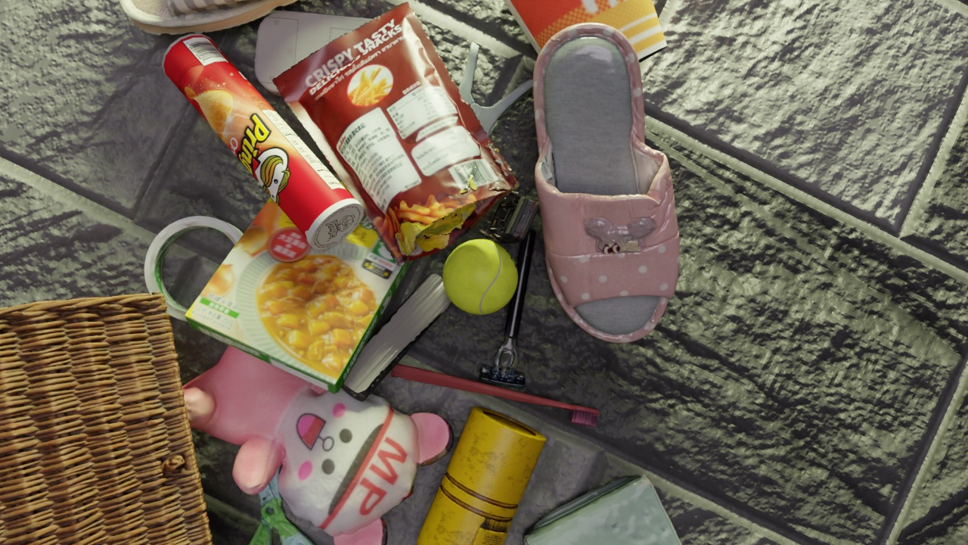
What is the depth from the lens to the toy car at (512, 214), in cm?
59.1
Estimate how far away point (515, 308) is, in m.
0.612
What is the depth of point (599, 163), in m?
0.541
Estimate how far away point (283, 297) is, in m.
0.562
